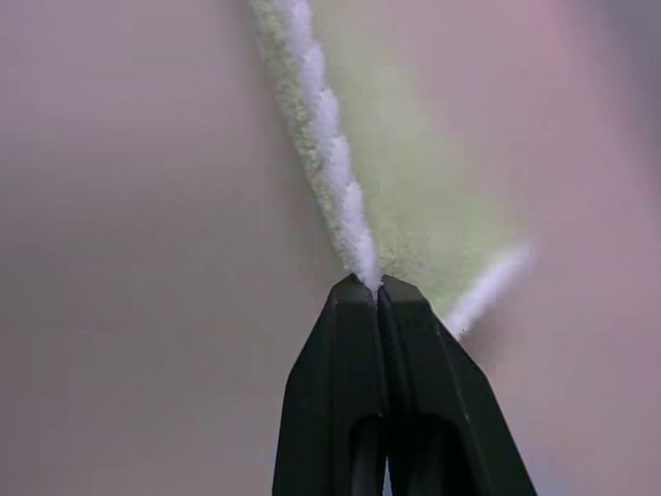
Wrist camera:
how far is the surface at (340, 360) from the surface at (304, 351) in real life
0.9cm.
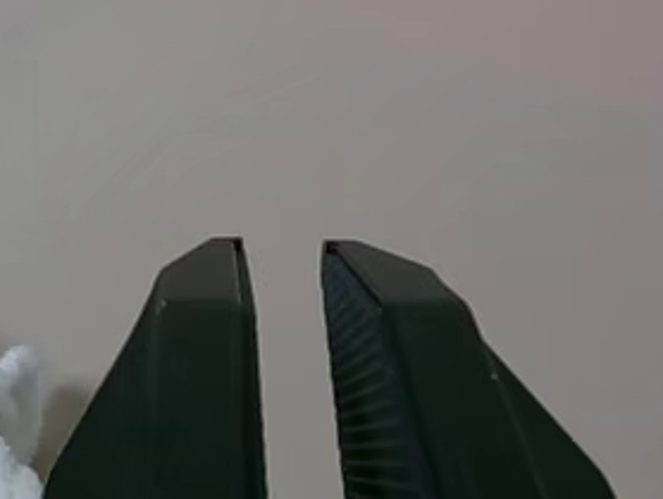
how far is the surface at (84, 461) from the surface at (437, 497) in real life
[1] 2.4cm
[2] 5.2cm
[1]
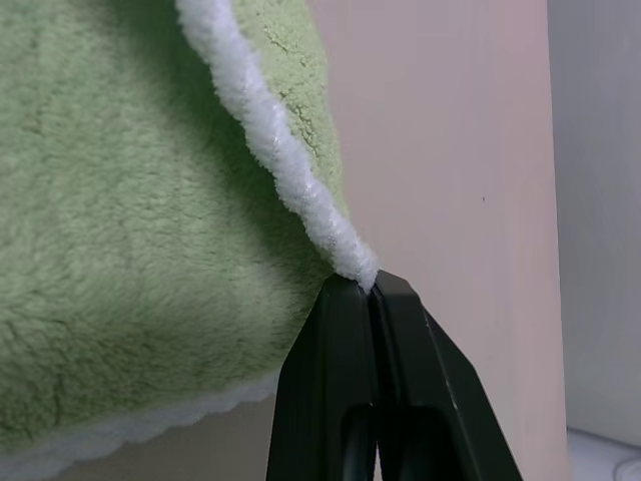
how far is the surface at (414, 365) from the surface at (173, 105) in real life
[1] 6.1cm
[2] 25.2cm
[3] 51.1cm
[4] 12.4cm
[1]
